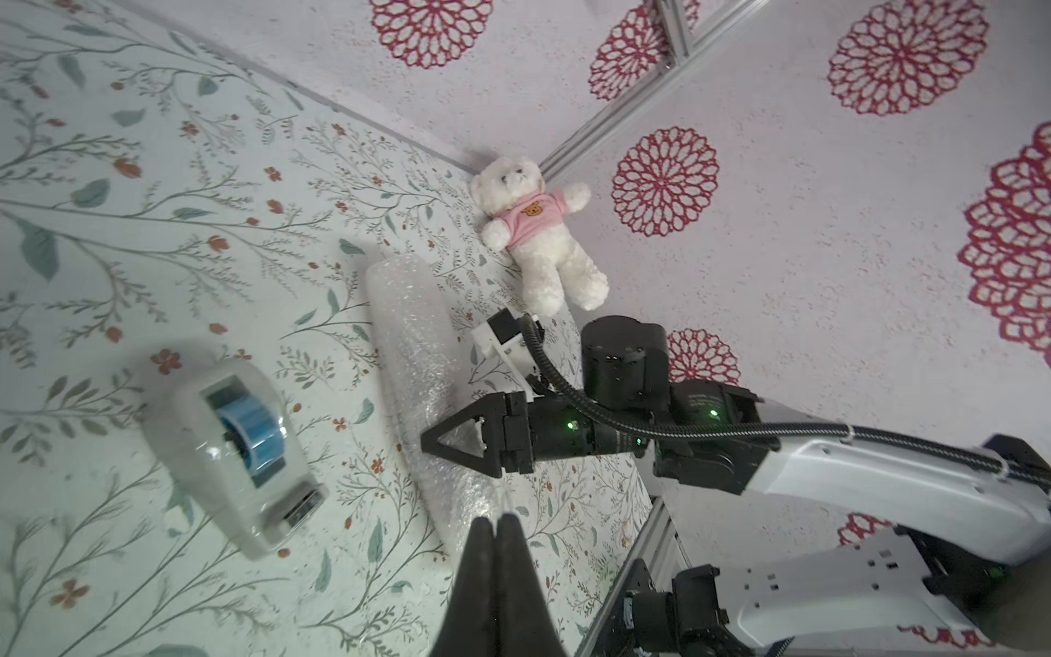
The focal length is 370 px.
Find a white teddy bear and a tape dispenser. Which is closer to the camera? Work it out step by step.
White teddy bear: at (527, 229), depth ≈ 65.7 cm
Tape dispenser: at (220, 434), depth ≈ 21.8 cm
Compare the depths: 21.8 < 65.7
Answer: tape dispenser
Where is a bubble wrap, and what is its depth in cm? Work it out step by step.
Position in the image: (421, 361)
Endpoints: (396, 419), (467, 396)
Size in pixels = sqrt((467 - 396)^2 + (419 - 396)^2) = 75 px
Real size ≈ 7.8 cm
Distance = focal length * real size / size in pixels = 370 * 7.8 / 75 = 38.5 cm
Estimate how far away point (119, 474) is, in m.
0.21
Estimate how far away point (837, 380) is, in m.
0.63
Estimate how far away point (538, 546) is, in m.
0.44
